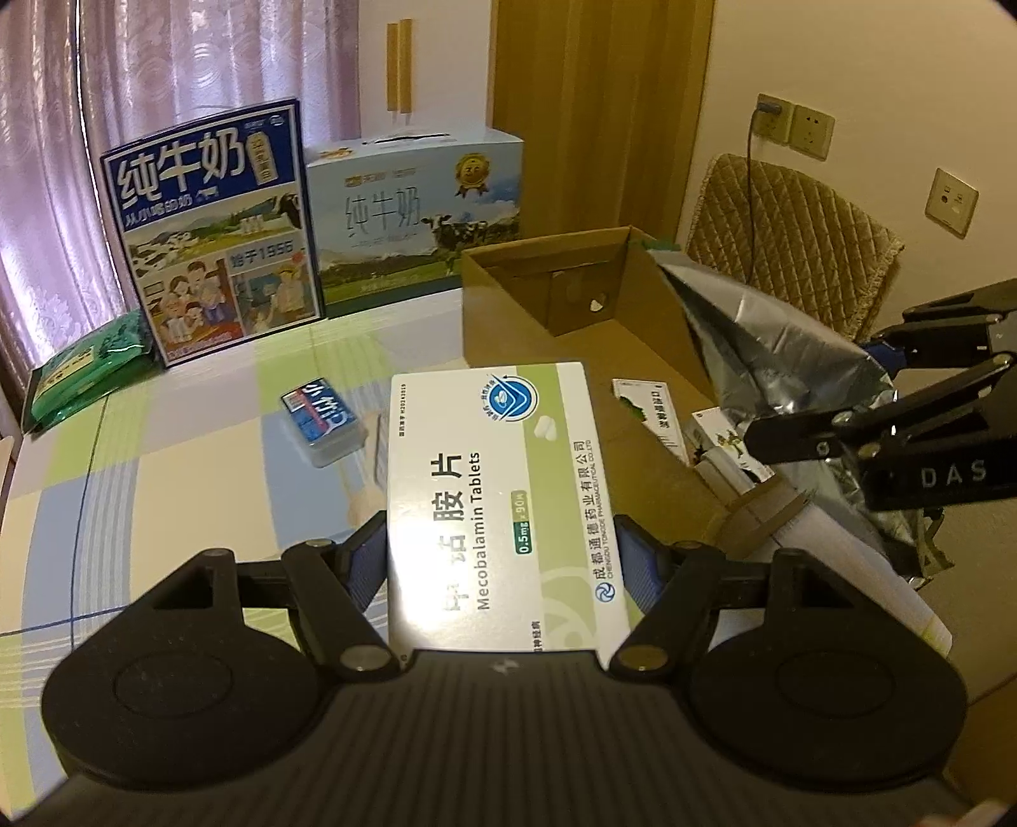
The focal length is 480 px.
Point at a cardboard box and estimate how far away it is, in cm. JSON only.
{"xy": [572, 305], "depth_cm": 53.7}
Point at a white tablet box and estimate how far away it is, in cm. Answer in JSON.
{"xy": [499, 502], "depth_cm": 14.1}
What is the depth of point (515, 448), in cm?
15.0
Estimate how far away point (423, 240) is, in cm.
55.9
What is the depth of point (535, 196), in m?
0.76
